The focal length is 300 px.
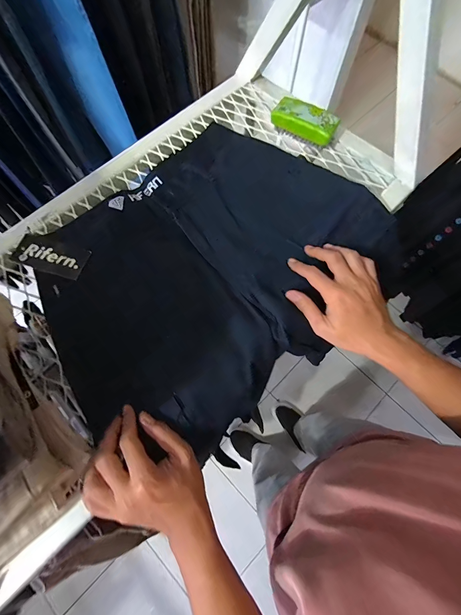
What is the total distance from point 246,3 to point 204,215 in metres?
1.72

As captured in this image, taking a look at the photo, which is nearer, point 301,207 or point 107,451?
point 107,451

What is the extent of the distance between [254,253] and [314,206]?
0.394ft

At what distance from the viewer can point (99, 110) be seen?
3.689 feet

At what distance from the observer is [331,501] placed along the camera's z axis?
34.2 centimetres

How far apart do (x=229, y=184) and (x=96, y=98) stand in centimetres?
96.8

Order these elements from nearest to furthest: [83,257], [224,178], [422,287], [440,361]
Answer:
[440,361], [83,257], [224,178], [422,287]

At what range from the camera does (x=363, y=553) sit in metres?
0.24

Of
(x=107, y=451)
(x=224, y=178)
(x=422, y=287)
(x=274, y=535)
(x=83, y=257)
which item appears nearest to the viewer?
(x=107, y=451)

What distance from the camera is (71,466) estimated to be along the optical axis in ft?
0.96

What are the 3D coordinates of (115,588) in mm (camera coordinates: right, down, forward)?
(-465, 1137, 1195)

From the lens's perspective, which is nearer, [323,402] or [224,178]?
[224,178]

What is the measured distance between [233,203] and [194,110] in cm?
22.9

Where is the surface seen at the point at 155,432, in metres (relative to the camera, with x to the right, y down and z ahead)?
(-0.085, 0.142, 0.336)

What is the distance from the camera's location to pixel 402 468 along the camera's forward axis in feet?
0.99

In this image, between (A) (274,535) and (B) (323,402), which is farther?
(B) (323,402)

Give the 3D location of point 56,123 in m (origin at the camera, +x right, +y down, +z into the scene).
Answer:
(-0.624, -0.662, 1.062)

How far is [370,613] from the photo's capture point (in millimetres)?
195

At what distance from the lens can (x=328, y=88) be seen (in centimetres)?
148.4

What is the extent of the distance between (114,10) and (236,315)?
1129 mm

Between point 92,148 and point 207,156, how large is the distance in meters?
1.00

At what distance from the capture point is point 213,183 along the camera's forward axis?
0.47 metres

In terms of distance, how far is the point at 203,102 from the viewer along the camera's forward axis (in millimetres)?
555
